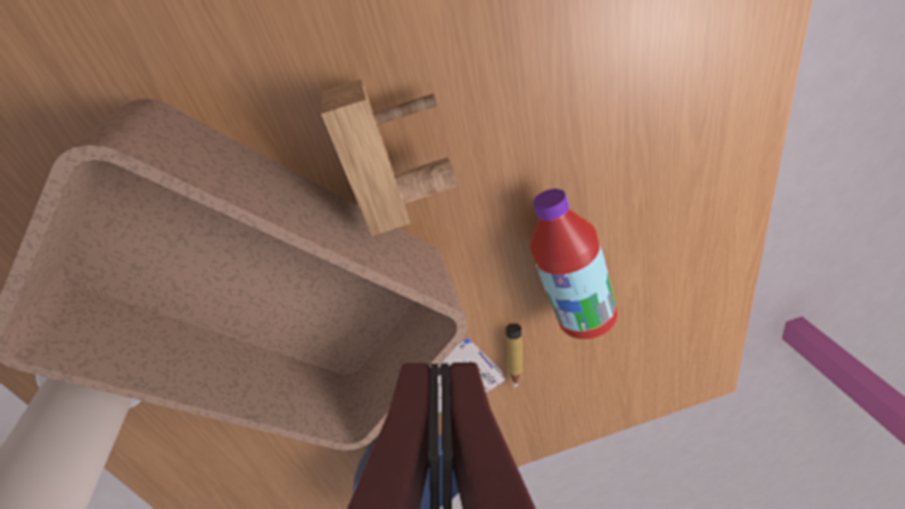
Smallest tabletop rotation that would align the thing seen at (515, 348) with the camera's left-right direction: 84°
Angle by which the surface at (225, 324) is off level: 0°
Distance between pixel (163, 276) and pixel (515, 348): 36.2 centimetres
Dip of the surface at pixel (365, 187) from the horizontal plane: 0°
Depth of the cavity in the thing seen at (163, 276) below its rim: 9.0 centimetres
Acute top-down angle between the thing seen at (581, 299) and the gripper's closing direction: 67°
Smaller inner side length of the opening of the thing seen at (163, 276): 17.3 centimetres
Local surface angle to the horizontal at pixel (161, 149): 90°
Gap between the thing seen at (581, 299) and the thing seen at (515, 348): 4.1 centimetres
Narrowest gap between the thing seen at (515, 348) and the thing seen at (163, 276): 10.8 centimetres
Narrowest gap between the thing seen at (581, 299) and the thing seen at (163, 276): 8.2 centimetres
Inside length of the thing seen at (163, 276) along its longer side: 28.2 centimetres
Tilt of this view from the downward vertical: 35°
